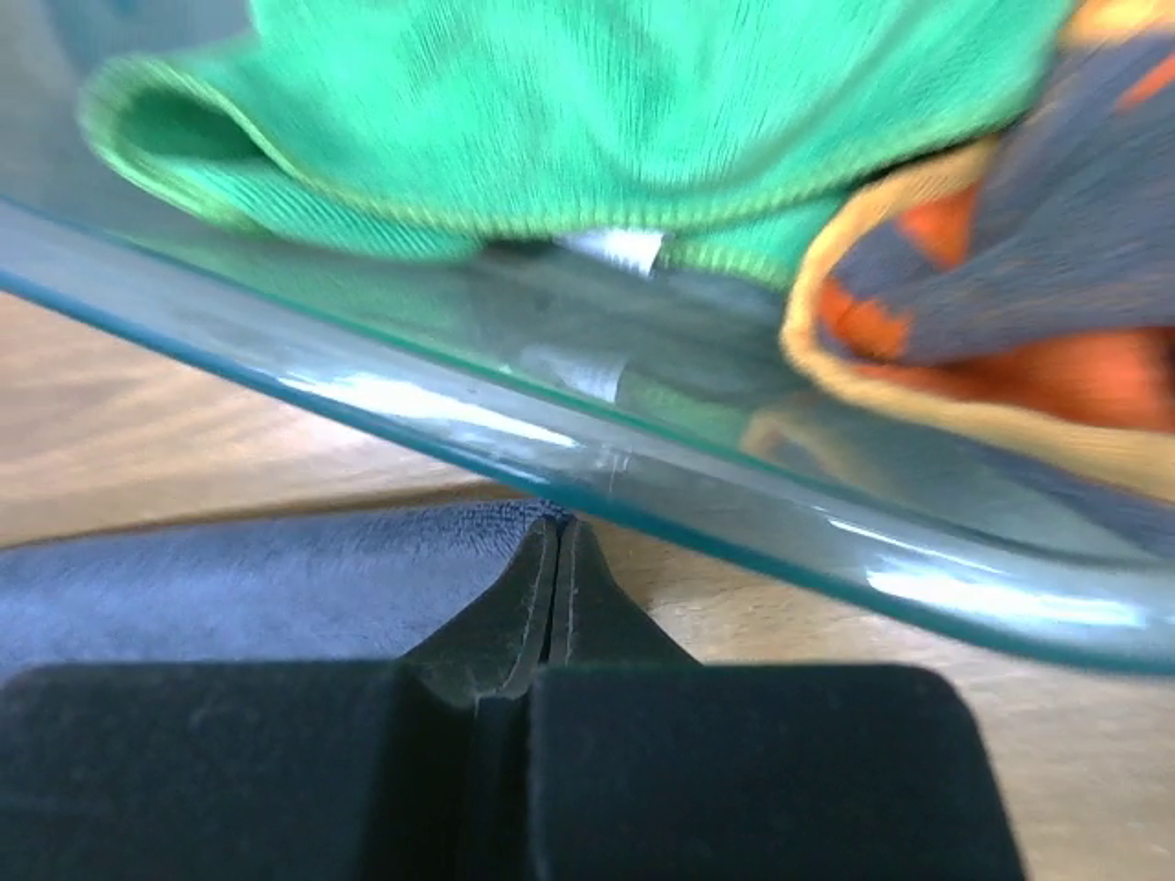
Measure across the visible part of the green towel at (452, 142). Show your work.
Real size ≈ 15.2 cm
Edges: (90, 142), (953, 142)
Apparent size = 953 − 90 = 863 px
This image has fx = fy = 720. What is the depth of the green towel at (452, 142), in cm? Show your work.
Depth = focal length × real size ÷ apparent size = 720 × 15.2 ÷ 863 = 12.7 cm
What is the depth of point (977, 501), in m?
0.094
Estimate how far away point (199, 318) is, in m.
0.104
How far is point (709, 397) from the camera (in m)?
0.152
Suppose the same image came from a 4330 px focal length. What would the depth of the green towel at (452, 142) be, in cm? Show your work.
Depth = focal length × real size ÷ apparent size = 4330 × 15.2 ÷ 863 = 76.3 cm
